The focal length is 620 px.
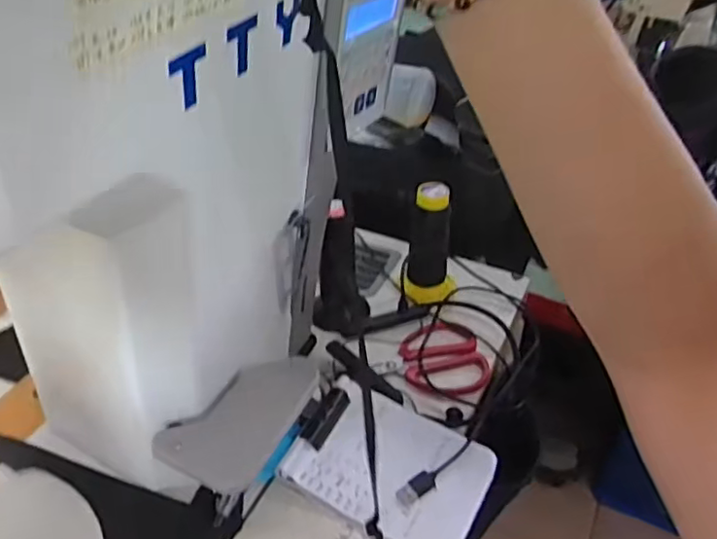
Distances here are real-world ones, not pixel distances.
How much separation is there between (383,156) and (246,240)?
0.43m

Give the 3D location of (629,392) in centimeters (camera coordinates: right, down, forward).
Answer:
(12.3, 5.6, 28.2)

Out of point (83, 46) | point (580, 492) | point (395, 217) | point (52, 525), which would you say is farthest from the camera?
point (580, 492)

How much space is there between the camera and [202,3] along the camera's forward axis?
0.24 meters

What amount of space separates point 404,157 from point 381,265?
0.14 metres

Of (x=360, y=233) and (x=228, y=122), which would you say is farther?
(x=360, y=233)

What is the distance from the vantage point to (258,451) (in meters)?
0.40

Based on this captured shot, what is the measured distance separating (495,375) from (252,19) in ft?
1.41

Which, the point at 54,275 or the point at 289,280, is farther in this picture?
the point at 289,280

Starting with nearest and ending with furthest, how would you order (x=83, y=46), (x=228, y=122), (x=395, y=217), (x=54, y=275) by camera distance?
(x=83, y=46) < (x=228, y=122) < (x=54, y=275) < (x=395, y=217)

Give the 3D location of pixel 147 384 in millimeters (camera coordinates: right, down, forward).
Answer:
(-129, 70, 376)

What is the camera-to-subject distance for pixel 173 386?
1.250 ft

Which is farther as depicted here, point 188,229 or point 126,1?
point 188,229

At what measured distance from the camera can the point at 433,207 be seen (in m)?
0.59

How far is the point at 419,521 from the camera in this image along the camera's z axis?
45.6 cm

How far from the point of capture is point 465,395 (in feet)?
1.82

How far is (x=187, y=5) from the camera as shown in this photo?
23.2 cm

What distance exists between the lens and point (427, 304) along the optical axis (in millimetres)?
639

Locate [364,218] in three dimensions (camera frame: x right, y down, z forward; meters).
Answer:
(0.008, -0.066, 0.799)

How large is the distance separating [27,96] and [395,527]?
0.38 meters

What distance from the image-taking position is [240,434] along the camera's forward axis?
0.40 meters

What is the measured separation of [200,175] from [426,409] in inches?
13.10

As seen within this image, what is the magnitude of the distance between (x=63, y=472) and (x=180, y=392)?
162 millimetres
